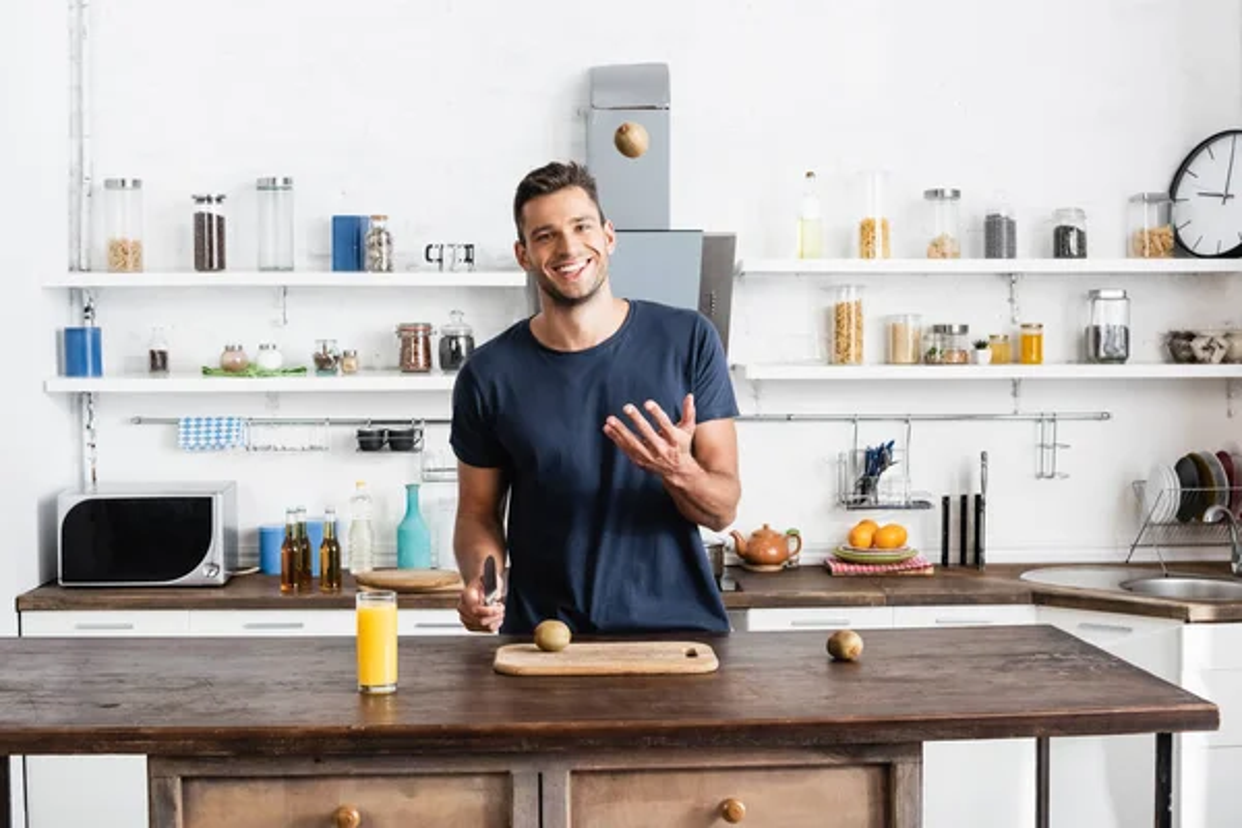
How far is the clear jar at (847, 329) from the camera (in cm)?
488.3
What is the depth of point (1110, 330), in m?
4.945
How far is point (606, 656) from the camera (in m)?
2.525
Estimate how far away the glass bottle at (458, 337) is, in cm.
475.8
